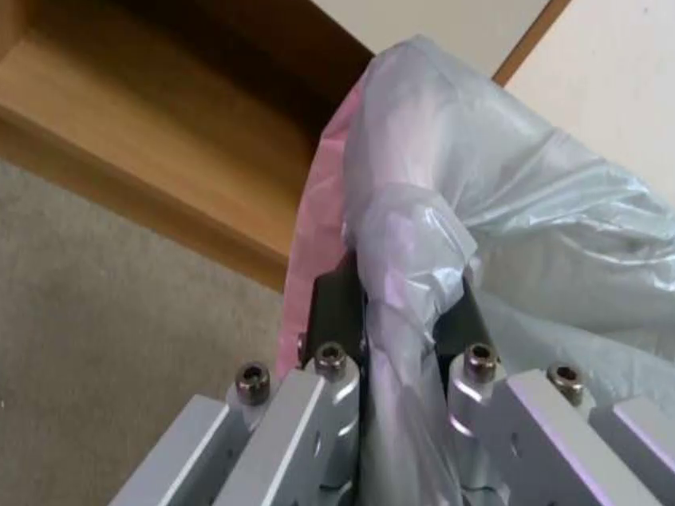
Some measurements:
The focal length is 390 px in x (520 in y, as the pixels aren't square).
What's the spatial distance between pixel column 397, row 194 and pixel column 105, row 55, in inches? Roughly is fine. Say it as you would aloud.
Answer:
seventeen inches
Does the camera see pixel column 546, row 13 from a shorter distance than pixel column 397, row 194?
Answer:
no
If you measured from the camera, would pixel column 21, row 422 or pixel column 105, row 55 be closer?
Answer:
pixel column 21, row 422
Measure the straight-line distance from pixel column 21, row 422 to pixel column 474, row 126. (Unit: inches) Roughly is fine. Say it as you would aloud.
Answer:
fifteen inches
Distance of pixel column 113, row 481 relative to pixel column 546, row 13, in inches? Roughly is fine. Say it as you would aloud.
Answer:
eighteen inches
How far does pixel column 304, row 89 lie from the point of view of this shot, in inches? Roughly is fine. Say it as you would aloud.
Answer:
twenty-four inches
